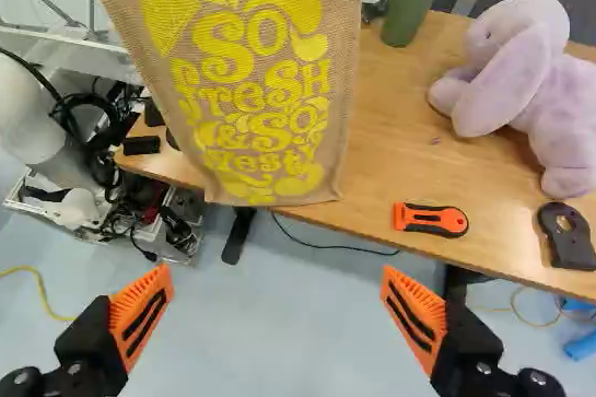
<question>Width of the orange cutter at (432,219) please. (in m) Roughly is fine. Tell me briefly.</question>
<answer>A grasp on the orange cutter at (432,219) requires a jaw opening of about 0.04 m.</answer>
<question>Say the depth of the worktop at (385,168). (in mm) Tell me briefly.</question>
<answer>In this image, the depth of the worktop at (385,168) is roughly 451 mm.</answer>
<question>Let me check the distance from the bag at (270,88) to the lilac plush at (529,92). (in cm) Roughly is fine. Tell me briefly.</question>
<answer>The bag at (270,88) and the lilac plush at (529,92) sit about 39 cm from each other.</answer>
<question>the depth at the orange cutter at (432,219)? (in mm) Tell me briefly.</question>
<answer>The depth of the orange cutter at (432,219) is 398 mm.</answer>
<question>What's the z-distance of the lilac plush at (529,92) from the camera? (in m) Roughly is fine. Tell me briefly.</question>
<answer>From the viewpoint of this photo, the lilac plush at (529,92) is 0.36 m away.</answer>
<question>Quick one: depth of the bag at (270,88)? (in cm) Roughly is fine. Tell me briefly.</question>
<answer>From where the picture was taken, the bag at (270,88) is about 25 cm away.</answer>
